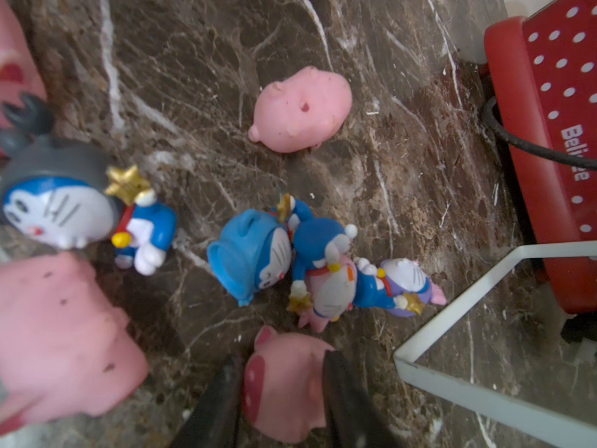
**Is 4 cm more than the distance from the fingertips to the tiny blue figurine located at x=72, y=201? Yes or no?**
No.

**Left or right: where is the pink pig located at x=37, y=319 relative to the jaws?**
Left.

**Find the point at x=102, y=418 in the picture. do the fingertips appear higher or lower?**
Higher.

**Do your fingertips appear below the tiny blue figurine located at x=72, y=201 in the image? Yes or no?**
Yes.

